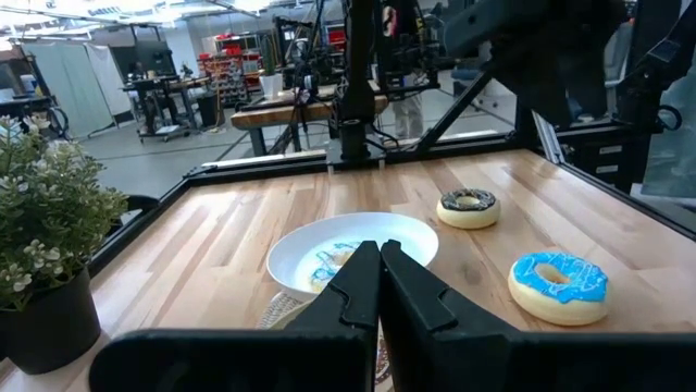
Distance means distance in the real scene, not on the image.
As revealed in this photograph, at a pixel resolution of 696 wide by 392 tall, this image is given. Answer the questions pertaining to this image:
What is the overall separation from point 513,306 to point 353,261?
0.30 meters

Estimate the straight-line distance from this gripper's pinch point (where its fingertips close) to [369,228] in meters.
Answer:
0.37

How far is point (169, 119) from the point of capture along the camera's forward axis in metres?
4.54

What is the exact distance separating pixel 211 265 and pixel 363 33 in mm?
452

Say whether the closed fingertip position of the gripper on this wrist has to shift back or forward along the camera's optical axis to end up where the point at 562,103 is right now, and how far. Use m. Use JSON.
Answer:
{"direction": "forward", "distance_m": 0.157}

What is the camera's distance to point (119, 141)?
15.217ft

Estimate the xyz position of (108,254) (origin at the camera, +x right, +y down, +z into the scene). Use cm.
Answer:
(-35.5, 8.0, 51.0)

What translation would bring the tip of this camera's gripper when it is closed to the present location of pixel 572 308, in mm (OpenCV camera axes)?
(173, 71, 180)

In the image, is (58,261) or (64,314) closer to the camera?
(58,261)

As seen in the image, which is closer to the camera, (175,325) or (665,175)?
(175,325)

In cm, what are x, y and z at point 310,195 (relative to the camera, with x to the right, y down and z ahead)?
(-7.5, -0.8, 65.0)

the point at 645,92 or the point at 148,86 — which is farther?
the point at 148,86

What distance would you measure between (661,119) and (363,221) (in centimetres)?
72.4

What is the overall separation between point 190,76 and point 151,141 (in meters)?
0.97

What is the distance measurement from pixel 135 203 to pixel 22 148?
1.109 feet

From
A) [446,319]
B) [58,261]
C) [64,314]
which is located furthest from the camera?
[64,314]

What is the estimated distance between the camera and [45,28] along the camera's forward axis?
386.5 centimetres

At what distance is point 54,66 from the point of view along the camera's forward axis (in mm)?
3946

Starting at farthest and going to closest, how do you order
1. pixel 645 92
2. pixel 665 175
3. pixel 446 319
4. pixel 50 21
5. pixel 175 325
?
pixel 50 21
pixel 665 175
pixel 645 92
pixel 175 325
pixel 446 319

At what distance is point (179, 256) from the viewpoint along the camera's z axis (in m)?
0.49

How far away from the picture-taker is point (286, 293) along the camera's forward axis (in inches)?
14.83

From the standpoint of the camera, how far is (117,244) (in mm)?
533

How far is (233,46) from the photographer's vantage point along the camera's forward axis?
4255 mm

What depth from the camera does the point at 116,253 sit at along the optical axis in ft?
1.72

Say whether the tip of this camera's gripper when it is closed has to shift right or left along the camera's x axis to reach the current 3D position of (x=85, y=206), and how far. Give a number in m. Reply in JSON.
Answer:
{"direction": "left", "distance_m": 0.238}

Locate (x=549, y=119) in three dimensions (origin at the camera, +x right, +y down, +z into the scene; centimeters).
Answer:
(15.7, -6.3, 27.6)

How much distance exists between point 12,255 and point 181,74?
4.86 m
